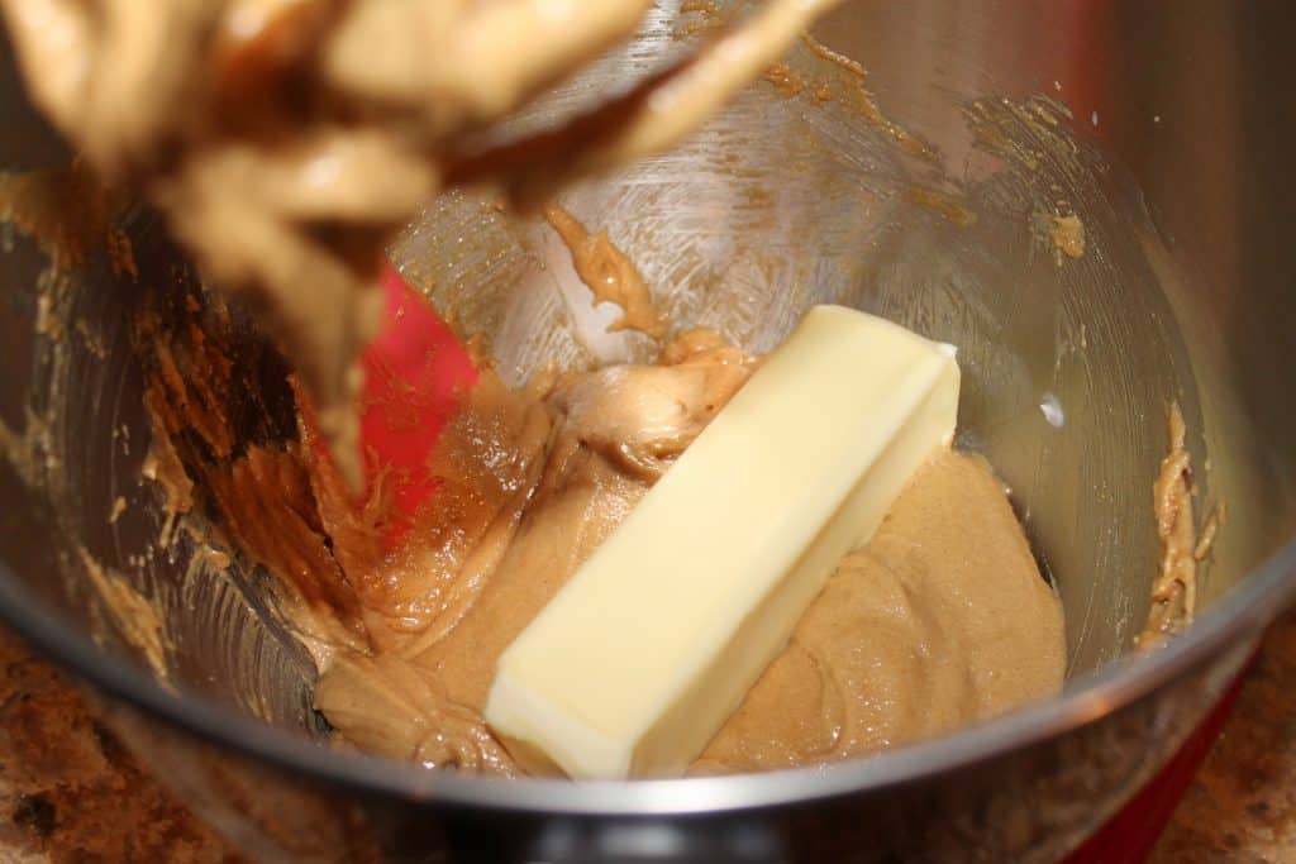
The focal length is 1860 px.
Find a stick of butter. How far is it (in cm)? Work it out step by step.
Position in the image: (723, 554)
Endpoints: (529, 768), (918, 337)
Size in the image = √((918 − 529)² + (768 − 337)²) = 581 px
Physical size ≈ 10.2 cm
Depth = focal length × physical size ÷ size in the image = 1860 × 10.2 ÷ 581 = 32.7 cm
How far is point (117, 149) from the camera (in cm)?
25.3
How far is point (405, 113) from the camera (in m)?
0.251
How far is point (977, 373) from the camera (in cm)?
37.7
